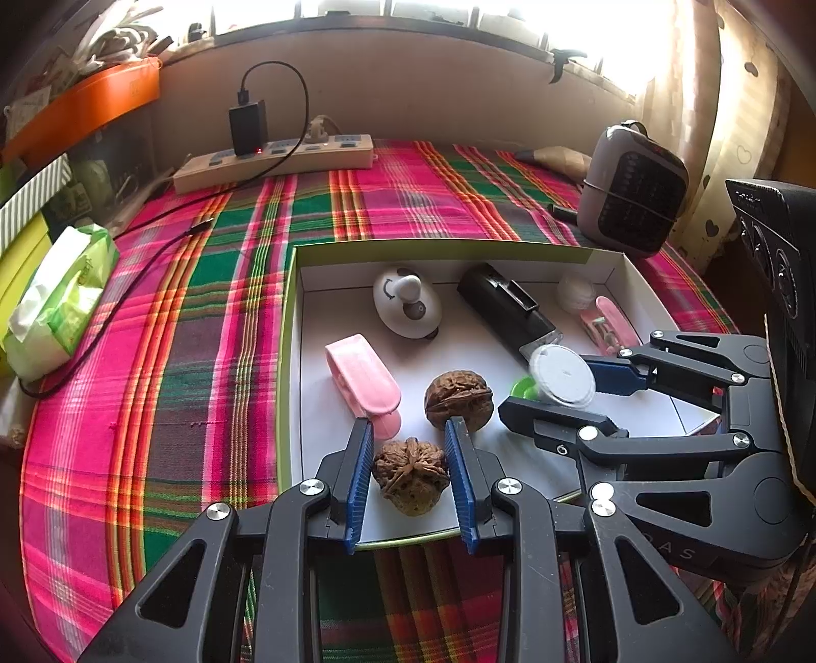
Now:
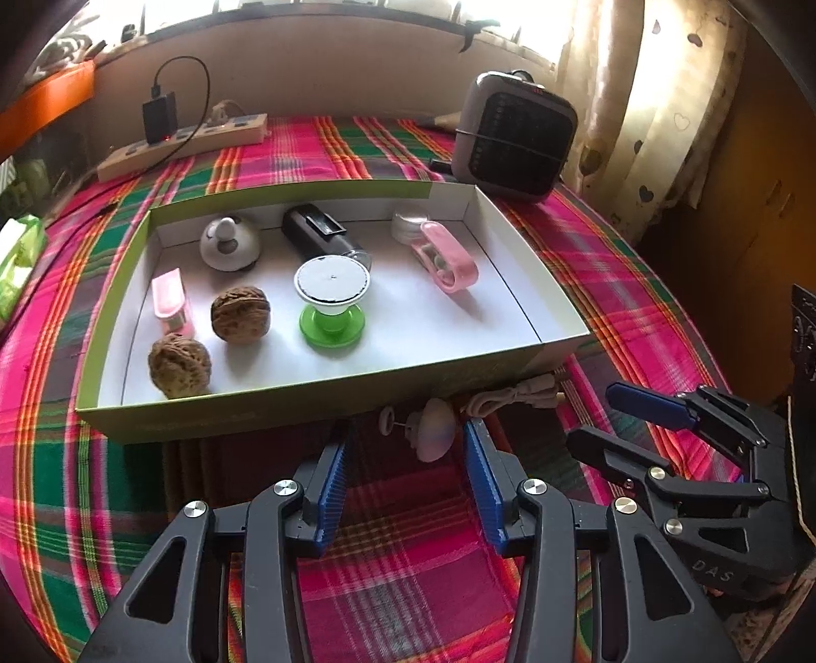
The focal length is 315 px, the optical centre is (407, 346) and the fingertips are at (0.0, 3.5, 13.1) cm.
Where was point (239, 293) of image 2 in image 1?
[467, 383]
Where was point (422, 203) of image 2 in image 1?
[580, 269]
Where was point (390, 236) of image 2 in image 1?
[556, 303]
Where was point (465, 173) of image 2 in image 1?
[595, 229]
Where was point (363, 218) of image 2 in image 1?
[527, 279]
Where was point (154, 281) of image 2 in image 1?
[331, 348]
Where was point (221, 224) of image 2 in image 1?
[405, 283]
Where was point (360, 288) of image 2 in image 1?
[589, 386]
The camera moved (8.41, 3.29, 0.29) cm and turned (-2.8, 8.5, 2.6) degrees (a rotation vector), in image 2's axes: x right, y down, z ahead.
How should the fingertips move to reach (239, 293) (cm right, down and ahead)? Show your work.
In image 1: (467, 383)
Lens distortion: too large to triangulate
Depth ≈ 12.9 cm
Right of the camera ≈ -7.8 cm
Down from the camera ≈ -2.5 cm
From the fingertips = (right, down, depth) − fingertips = (-7.8, -2.5, 12.9) − (0.0, 3.5, 13.1) = (-7.8, -6.0, -0.2) cm
If I closed now, would that point be between the fingertips? no
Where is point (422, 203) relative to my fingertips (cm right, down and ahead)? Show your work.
In image 1: (580, 269)
Lens distortion: too large to triangulate
Depth ≈ 21.9 cm
Right of the camera ≈ 1.1 cm
Down from the camera ≈ -10.8 cm
From the fingertips = (right, down, depth) − fingertips = (1.1, -10.8, 21.9) − (0.0, 3.5, 13.1) = (1.1, -14.3, 8.8) cm
If I closed now, would that point be between the fingertips? no
